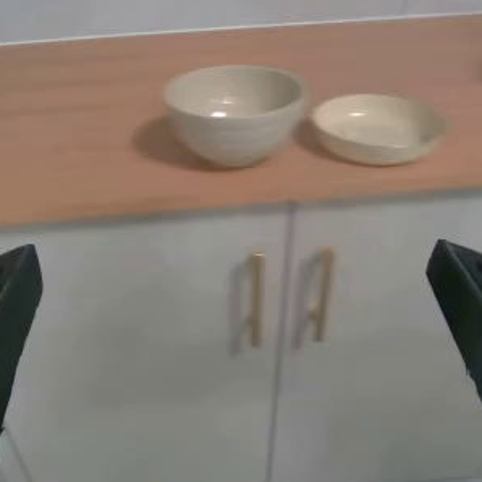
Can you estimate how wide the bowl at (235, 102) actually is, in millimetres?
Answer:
around 121 millimetres
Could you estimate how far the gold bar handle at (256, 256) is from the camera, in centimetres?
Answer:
around 54.2 centimetres
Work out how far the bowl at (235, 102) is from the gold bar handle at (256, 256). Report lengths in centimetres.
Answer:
around 17.5 centimetres
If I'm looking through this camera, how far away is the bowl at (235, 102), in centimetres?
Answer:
around 57.6 centimetres
